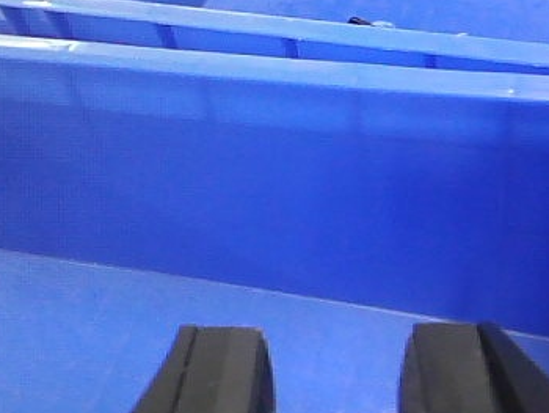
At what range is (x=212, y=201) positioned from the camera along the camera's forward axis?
1.299 ft

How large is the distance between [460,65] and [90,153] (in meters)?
0.190

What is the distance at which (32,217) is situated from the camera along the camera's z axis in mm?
459

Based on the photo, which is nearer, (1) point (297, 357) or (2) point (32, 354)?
(1) point (297, 357)

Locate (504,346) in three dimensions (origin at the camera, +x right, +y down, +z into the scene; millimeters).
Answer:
(31, 19, 102)

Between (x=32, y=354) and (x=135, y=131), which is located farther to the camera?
(x=32, y=354)

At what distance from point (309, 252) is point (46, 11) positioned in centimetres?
18.2

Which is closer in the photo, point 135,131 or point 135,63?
point 135,63

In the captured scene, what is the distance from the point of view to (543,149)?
30.5cm

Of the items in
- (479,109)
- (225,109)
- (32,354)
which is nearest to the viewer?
(479,109)

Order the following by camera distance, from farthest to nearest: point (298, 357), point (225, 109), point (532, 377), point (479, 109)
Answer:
point (298, 357), point (225, 109), point (479, 109), point (532, 377)

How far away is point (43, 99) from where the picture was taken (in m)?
0.380

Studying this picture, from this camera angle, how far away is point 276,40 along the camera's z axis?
0.353 meters

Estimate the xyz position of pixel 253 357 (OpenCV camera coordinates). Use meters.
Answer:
(-0.003, 0.021, 0.110)

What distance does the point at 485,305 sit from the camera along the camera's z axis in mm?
388

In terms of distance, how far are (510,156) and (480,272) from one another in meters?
0.079

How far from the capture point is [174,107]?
1.165 feet

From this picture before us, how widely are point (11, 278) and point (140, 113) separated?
17.2 cm

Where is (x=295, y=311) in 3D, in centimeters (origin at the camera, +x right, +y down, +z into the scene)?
(1.2, 5.8, 42.9)

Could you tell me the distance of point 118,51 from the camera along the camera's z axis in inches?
13.92

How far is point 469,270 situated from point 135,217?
0.180 metres

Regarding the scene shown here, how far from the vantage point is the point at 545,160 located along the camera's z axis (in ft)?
1.012

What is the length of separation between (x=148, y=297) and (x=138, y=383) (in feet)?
0.176
